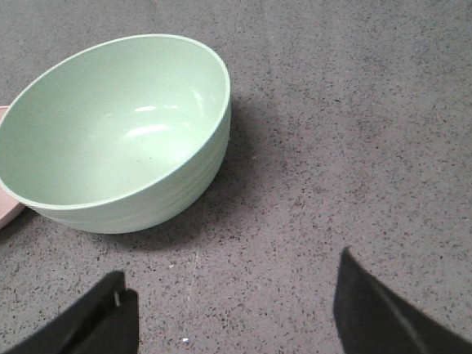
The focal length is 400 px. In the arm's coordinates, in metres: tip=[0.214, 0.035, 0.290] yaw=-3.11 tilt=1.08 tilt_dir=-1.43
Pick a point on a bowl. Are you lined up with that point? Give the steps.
Bowl: pixel (112, 142)
Going straight down, the gripper lands: below the image
Offset right in the image ≈ -0.152 m
Offset up in the image ≈ 0.248 m
Image right, in the arm's axes = (cos(yaw), sin(yaw)) = (cos(-3.11), sin(-3.11)) = (-1.000, -0.032)
Image up, in the arm's axes = (-sin(yaw), cos(yaw)) = (0.032, -1.000)
Move = offset right * image right + offset up * image up = -0.152 * (-1.000, -0.032) + 0.248 * (0.032, -1.000) = (0.160, -0.243) m
Target = tip + move = (0.214, 0.035) + (0.160, -0.243) = (0.374, -0.208) m
Distance to move = sqrt(0.160^2 + (-0.243)^2) = 0.291 m
Lined up (within 0.02 m)? 0.291 >= 0.02, so no
